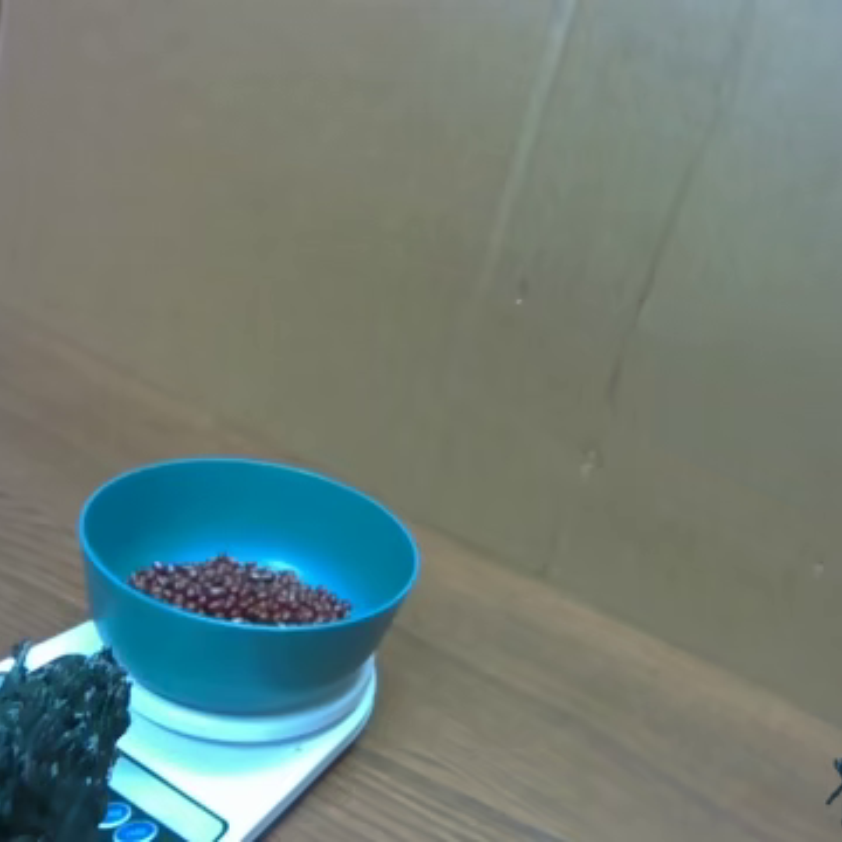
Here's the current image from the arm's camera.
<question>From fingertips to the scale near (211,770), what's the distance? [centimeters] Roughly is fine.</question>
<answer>Roughly 30 cm</answer>
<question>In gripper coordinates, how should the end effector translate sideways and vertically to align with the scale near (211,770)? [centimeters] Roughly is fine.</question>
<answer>Left: 13 cm, down: 21 cm</answer>
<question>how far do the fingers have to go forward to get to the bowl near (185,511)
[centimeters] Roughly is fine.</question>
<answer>Roughly 30 cm</answer>
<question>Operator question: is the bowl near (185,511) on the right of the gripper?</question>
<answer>No</answer>
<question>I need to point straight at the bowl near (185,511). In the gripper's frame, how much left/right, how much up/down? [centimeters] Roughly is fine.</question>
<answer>Left: 18 cm, down: 16 cm</answer>
